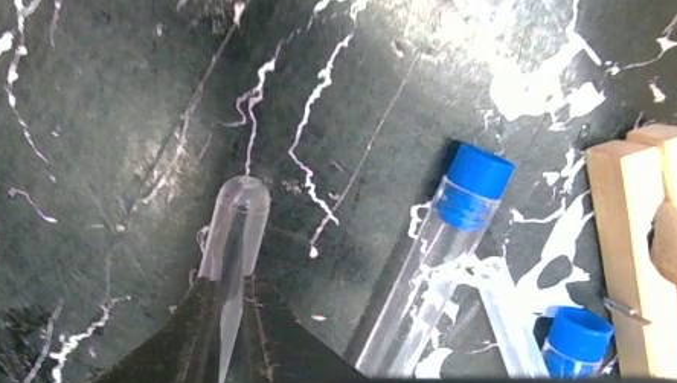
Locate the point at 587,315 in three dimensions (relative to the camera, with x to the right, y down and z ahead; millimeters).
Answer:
(59, 30, 168)

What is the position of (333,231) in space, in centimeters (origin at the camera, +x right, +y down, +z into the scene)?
(-0.2, 1.0, 16.1)

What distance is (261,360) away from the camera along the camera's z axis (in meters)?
0.09

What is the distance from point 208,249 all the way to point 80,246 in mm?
32

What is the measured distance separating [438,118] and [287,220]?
1.66 inches

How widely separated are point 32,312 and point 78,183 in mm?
38

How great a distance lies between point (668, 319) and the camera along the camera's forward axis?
0.16 m

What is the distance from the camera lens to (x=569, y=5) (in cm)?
15.0

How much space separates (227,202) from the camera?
0.513 ft

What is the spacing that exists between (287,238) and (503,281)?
5.2cm

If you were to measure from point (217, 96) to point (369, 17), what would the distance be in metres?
0.04

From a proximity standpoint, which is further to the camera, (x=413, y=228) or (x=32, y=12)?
(x=413, y=228)

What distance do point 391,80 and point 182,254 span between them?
0.213ft

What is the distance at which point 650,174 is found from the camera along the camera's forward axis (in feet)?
0.49

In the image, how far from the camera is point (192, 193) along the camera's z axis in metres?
0.16

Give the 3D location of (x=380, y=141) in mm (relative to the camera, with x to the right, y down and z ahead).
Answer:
(9, -11, 156)

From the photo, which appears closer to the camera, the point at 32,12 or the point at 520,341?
the point at 32,12

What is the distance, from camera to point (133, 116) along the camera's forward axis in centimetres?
15.0

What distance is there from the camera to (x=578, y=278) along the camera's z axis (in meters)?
0.17

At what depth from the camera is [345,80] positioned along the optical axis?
15.1 cm
